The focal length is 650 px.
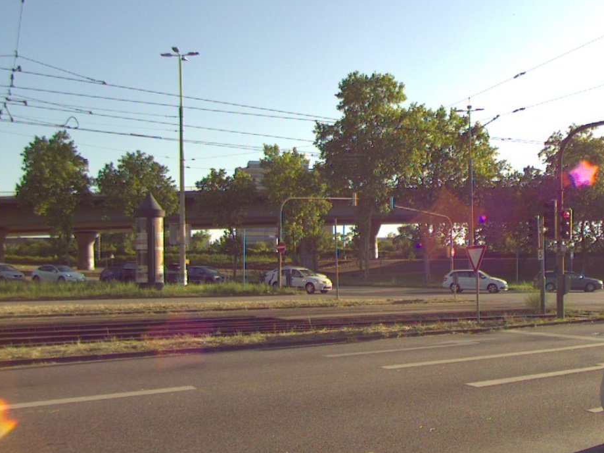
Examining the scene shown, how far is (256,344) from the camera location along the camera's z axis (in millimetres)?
12093

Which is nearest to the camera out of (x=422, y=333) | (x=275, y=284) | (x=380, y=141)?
(x=422, y=333)

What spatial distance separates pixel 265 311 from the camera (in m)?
20.6

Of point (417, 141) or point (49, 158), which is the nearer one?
point (417, 141)

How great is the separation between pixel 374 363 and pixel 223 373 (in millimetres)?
2250

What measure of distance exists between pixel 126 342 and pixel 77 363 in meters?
1.62

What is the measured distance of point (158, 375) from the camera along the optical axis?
8570 millimetres

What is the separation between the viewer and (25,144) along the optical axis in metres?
71.5

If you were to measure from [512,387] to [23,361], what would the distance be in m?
7.23

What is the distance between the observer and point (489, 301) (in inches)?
1004

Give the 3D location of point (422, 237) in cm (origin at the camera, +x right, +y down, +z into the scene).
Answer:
(1145, 100, 6101)

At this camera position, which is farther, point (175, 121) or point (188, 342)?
point (175, 121)

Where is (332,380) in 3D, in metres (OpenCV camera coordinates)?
(0.39, 1.89, 8.18)

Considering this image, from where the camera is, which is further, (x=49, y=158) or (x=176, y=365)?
(x=49, y=158)

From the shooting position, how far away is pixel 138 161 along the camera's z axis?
79883 millimetres

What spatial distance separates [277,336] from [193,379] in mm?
4533

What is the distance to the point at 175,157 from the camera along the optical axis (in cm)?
4112

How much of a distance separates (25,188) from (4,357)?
6827cm

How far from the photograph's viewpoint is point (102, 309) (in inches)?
856

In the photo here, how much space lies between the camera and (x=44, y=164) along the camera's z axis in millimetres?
71967

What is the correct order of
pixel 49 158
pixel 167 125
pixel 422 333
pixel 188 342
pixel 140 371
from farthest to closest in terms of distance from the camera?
pixel 49 158, pixel 167 125, pixel 422 333, pixel 188 342, pixel 140 371

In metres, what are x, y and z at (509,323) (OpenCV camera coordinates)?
(5.20, 2.34, 15.75)

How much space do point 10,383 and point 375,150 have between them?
44888 millimetres
